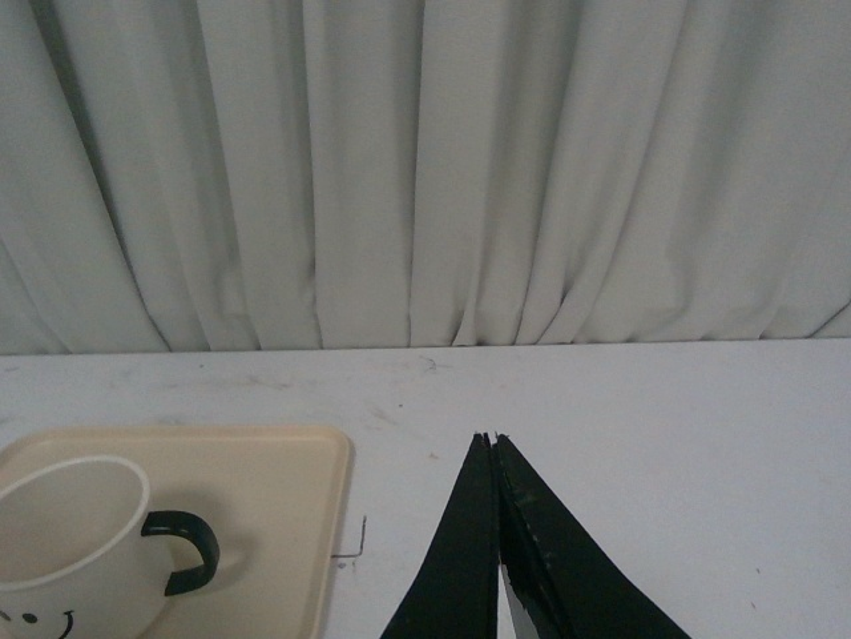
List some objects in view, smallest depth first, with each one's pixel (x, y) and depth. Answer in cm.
1. beige plastic tray: [271, 498]; 43.1 cm
2. white curtain: [200, 175]; 47.9 cm

